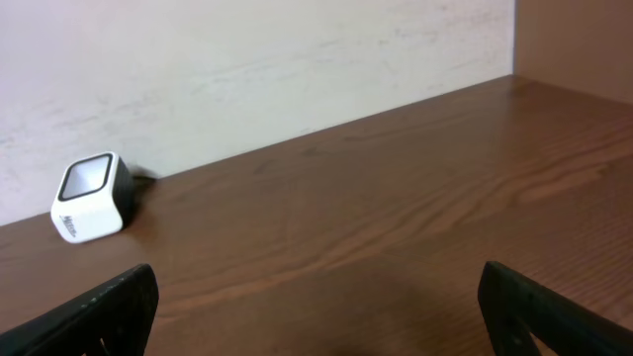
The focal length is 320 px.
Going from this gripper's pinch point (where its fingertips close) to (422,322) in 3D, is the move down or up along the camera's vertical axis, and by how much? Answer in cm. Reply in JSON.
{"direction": "down", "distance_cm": 7.8}

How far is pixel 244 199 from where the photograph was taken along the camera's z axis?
18.19 inches

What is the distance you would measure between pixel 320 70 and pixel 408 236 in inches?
13.81

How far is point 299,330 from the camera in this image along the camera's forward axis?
10.46 inches

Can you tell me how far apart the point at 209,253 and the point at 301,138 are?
288mm

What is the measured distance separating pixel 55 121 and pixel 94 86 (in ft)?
0.292

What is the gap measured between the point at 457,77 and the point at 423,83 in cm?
7.1

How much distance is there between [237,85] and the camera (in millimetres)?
544

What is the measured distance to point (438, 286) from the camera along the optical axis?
0.271 m

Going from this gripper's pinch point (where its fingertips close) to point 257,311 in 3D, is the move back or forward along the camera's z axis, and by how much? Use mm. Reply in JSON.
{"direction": "forward", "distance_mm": 196}

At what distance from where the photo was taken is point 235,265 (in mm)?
349

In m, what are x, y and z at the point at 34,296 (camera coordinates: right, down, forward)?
(-0.338, 0.145, 0.385)

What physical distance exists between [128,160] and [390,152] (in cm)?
45.1

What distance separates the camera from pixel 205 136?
57.4 cm

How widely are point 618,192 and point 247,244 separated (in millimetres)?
387

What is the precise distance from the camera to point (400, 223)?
34.5cm

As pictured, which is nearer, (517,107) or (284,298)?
(284,298)

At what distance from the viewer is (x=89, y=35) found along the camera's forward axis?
470mm

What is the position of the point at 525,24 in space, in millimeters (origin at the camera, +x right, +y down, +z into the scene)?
(382, -275, 572)

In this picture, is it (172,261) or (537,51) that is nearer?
(172,261)

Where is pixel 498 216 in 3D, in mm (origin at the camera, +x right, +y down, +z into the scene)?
(187, 40, 322)

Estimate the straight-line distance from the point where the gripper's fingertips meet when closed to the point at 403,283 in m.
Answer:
0.210

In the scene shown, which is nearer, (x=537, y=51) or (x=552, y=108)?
(x=552, y=108)

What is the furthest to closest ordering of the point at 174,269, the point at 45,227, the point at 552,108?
the point at 45,227 → the point at 552,108 → the point at 174,269

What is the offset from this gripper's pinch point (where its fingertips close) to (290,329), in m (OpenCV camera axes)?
(-0.019, 0.094, 0.174)

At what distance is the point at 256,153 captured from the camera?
58.4 cm

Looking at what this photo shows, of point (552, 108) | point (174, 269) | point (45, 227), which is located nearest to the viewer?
point (174, 269)
